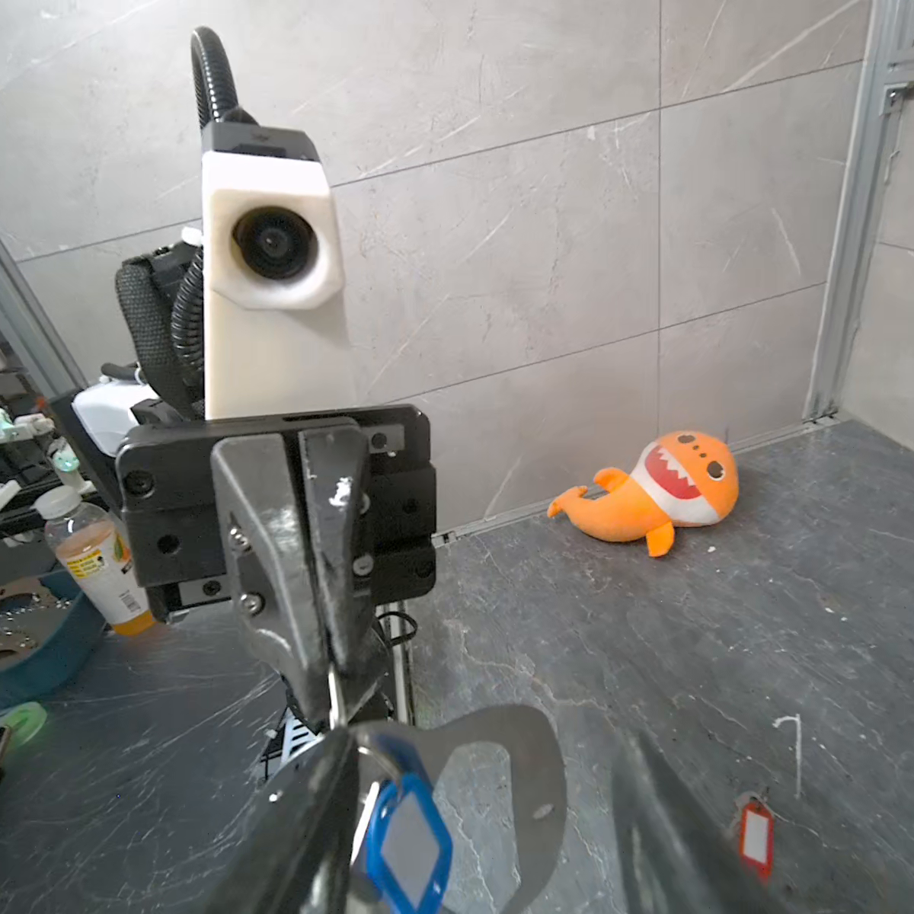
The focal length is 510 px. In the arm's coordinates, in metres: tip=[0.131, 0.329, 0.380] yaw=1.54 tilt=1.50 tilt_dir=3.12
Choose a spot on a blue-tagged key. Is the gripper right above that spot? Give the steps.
Blue-tagged key: pixel (408, 839)
Where the gripper would land: below the image
Offset right in the image ≈ -0.019 m
Offset up in the image ≈ -0.001 m
Image right, in the arm's axes = (cos(yaw), sin(yaw)) = (cos(1.54), sin(1.54)) = (0.031, 1.000)
Image up, in the arm's axes = (-sin(yaw), cos(yaw)) = (-1.000, 0.031)
Move = offset right * image right + offset up * image up = -0.019 * (0.031, 1.000) + (-0.001) * (-1.000, 0.031) = (0.000, -0.019) m
Goal = tip + move = (0.131, 0.329) + (0.000, -0.019) = (0.131, 0.310) m
Length of the move = sqrt(0.000^2 + (-0.019)^2) = 0.019 m
Lined up (within 0.02 m)? 0.019 < 0.02, so yes
